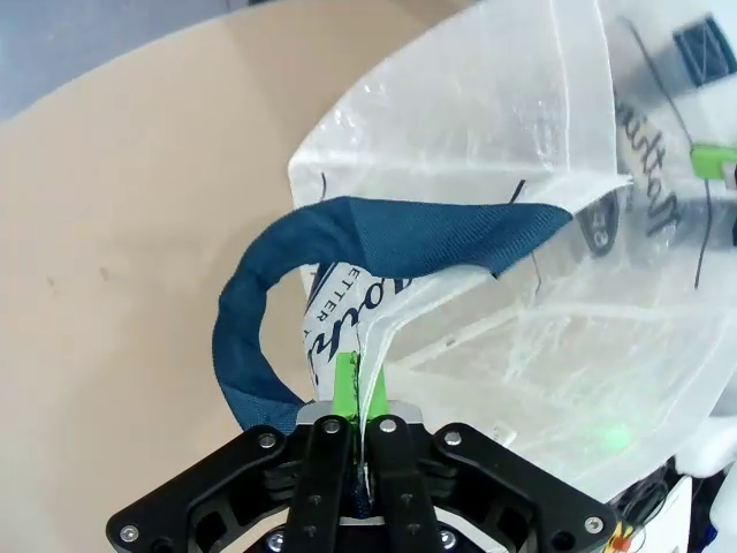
Looking through the camera, the spot at pixel x=16, y=168 is about 29.3 centimeters away.
From the lens, the spot at pixel x=195, y=99 is about 35.5 centimeters away.
From the viewpoint, the spot at pixel x=63, y=258 is farther than the spot at pixel x=274, y=452 by approximately 21.1 centimeters.
Along the camera's viewing axis, the spot at pixel x=80, y=335 is 31.4 centimeters out.
The scene depth at the spot at pixel x=91, y=328 is 31.8 centimeters.
The straight-line distance between the spot at pixel x=80, y=335 and the spot at pixel x=213, y=62 is 29.1 centimeters.
The estimated depth of the spot at pixel x=213, y=62 from the camera is 36.1 centimeters.
